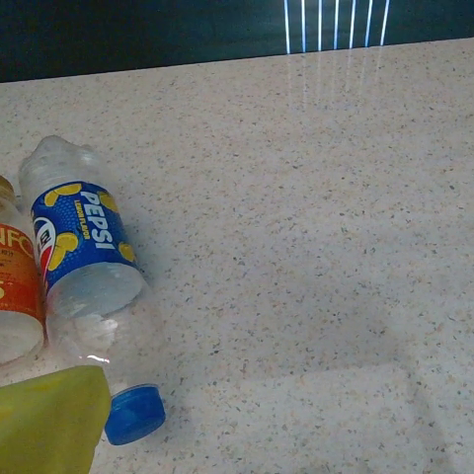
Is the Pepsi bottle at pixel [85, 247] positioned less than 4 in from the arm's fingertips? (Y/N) N
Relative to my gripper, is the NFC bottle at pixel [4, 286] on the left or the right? left
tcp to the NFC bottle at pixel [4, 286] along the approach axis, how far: 5.1 in
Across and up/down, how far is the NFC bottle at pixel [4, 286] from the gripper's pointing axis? 7.0 in left, 2.3 in down
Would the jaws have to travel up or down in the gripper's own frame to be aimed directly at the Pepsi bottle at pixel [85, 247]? down
